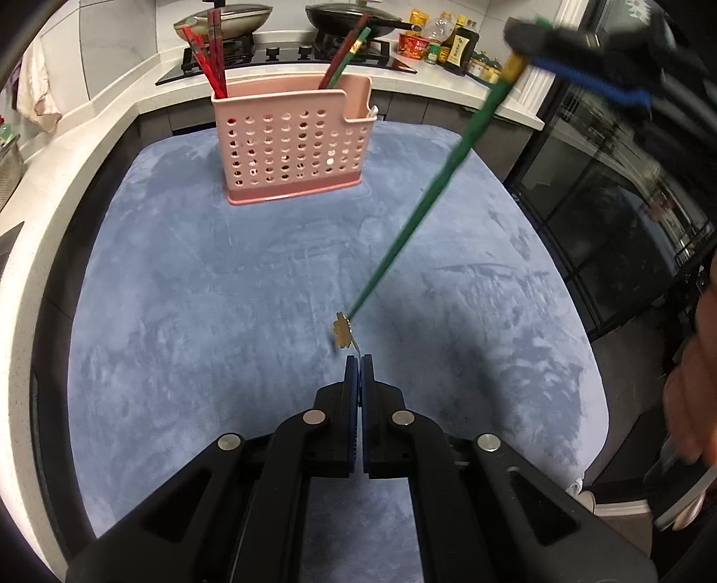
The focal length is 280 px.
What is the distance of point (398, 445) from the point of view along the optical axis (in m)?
0.072

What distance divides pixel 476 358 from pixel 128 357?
1.196 ft

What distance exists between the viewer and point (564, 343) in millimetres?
300

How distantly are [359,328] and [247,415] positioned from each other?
0.133 m

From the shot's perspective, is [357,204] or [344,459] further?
[357,204]

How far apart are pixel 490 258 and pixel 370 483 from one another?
308 mm

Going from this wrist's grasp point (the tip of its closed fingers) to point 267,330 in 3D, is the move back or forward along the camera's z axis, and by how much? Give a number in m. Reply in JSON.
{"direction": "forward", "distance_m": 0.116}

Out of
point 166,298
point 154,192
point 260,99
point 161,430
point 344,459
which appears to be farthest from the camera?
point 154,192

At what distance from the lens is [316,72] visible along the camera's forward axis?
19.77 inches

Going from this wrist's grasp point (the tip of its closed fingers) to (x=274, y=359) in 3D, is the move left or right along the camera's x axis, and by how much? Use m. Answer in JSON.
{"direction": "left", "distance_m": 0.076}

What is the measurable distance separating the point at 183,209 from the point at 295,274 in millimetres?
188

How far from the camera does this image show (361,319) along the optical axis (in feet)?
0.885

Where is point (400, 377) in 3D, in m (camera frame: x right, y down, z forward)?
(0.039, 0.080, 0.248)

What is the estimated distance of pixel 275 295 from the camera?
0.872ft

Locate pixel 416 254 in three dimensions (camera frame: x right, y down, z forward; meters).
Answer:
(0.069, -0.044, 0.324)

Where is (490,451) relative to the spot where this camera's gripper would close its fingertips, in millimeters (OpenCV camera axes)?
(37, 10, -69)

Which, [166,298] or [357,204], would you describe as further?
[357,204]

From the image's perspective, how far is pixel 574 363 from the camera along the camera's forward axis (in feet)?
0.942

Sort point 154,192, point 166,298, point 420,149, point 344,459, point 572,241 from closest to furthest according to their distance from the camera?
1. point 344,459
2. point 166,298
3. point 154,192
4. point 420,149
5. point 572,241

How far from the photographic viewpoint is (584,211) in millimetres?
766

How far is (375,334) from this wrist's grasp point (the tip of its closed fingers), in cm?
13.6

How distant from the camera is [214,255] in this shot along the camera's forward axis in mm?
275

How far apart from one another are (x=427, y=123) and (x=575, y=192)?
657 mm

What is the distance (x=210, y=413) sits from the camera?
0.199 meters

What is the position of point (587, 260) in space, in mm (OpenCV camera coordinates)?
(877, -119, 786)

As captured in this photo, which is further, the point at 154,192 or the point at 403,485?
the point at 154,192

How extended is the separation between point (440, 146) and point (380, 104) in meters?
0.295
